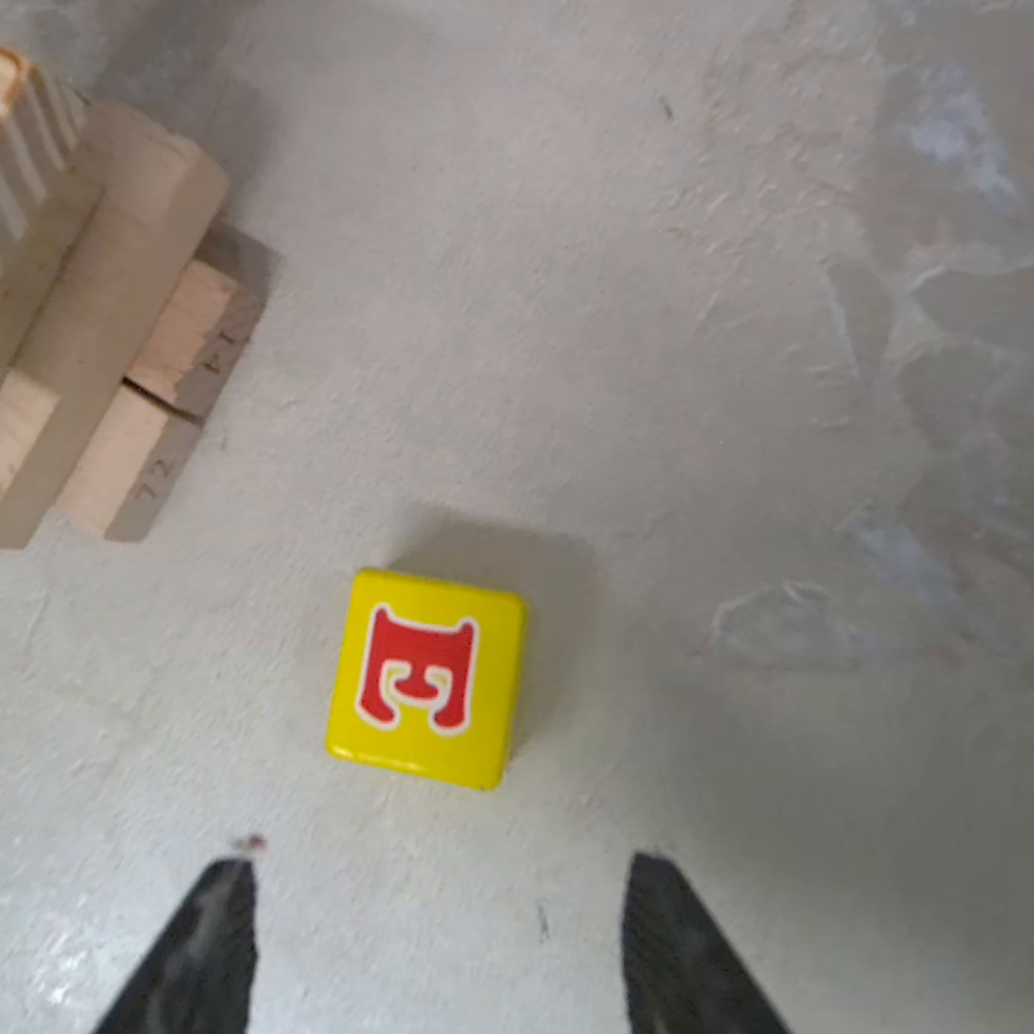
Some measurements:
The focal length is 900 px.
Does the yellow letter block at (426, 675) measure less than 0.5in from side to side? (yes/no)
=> no
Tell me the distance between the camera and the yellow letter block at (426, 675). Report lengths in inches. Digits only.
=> 5.7
